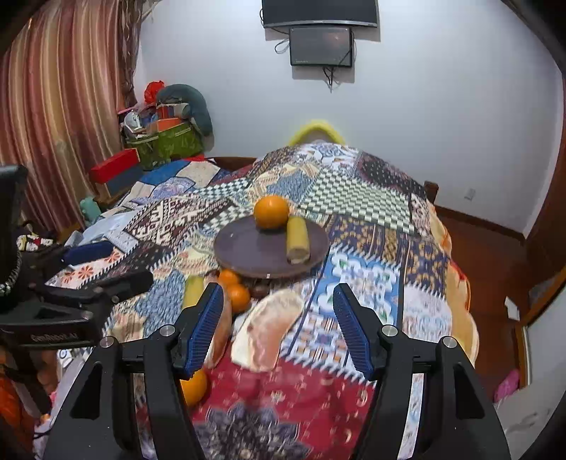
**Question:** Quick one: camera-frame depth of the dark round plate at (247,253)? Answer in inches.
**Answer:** 14.3

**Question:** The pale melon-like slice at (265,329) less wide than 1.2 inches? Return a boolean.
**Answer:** False

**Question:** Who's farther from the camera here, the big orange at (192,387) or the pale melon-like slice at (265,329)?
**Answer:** pale melon-like slice

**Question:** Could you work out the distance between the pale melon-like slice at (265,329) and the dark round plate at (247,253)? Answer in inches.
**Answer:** 6.0

